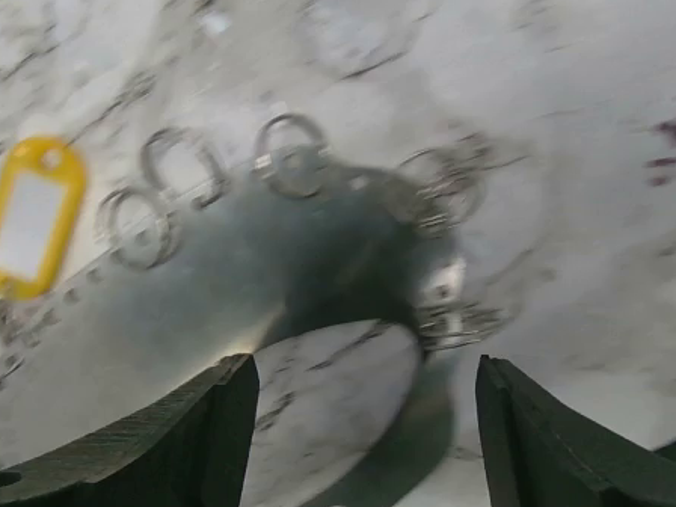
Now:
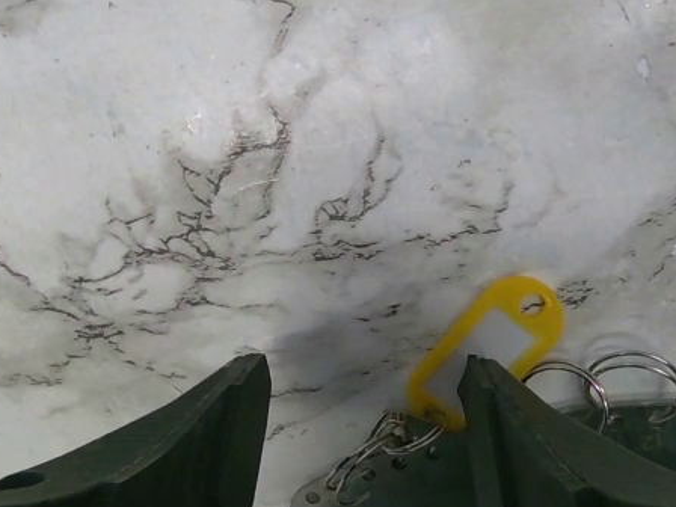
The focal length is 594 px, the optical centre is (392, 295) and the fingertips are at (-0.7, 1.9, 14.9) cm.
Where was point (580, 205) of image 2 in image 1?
[110, 5]
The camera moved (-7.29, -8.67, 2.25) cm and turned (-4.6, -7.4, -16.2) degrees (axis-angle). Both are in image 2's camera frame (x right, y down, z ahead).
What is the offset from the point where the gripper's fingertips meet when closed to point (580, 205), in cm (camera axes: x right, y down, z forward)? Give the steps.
Same point in image 1: (110, 5)
Lens distortion: small
Corrected for the turn = (110, 5) rotated by (4.6, 7.4, 16.2) degrees = (284, -100)
Shift in y = -100 - 205 = -305 px
Pixels from centre = -100 - 295 = -395 px
Depth = (focal length * move down - pixels from centre * move ahead) / shift = (594 * (-8.67) - (-395) * 2.25) / (-305) = (-5149.98 - (-888.75)) / (-305) = -4261.23 / (-305) = 14.0 cm
Right of the camera = (x - centre x) * depth / focal length = (580 - 392) * 14.0 / 594 = 4.4 cm
Down from the camera = (y - centre y) * depth / focal length = (205 - 295) * 14.0 / 594 = -2.1 cm
Offset = (right, down, depth) - fingertips = (4.4, -2.1, 14.0) - (-0.7, 1.9, 14.9) = (5.1, -4.0, -0.9) cm
Would the fingertips close on that exact spot? no
